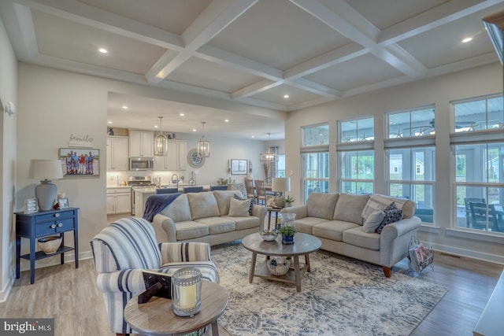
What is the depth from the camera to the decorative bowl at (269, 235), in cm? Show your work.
Edge pixels: (259, 234), (278, 233)
Actual size across the line of sight ≈ 23.0 cm
Apparent size = √((278 − 259)² + (234 − 233)²) = 19 px
Focal length ≈ 250 px
Distance from the camera = focal length × actual size / apparent size = 250 × 23.0 / 19 = 302.6 cm
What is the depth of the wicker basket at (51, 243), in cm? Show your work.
Edge pixels: (37, 242), (61, 242)
Actual size across the line of sight ≈ 31.7 cm
Apparent size = 61 − 37 = 24 px
Distance from the camera = focal length × actual size / apparent size = 250 × 31.7 / 24 = 330.2 cm
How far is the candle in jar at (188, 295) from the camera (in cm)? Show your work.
Edge pixels: (187, 285), (187, 308)
Actual size across the line of sight ≈ 12.2 cm
Apparent size = 308 − 285 = 23 px
Distance from the camera = focal length × actual size / apparent size = 250 × 12.2 / 23 = 132.6 cm
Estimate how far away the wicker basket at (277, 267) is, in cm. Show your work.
Edge pixels: (266, 264), (290, 264)
Actual size across the line of sight ≈ 29.4 cm
Apparent size = 290 − 266 = 24 px
Distance from the camera = focal length × actual size / apparent size = 250 × 29.4 / 24 = 306.2 cm
